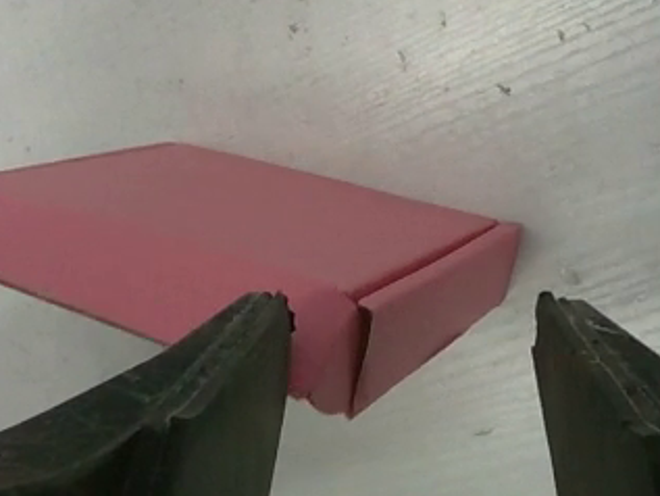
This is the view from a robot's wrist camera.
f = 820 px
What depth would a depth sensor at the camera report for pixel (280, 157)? ~0.260 metres.
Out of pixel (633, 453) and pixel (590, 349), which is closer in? Pixel (633, 453).
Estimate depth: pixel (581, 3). ~0.198 metres.
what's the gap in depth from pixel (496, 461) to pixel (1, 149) ~0.089 metres.
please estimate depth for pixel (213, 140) ~0.273 metres.
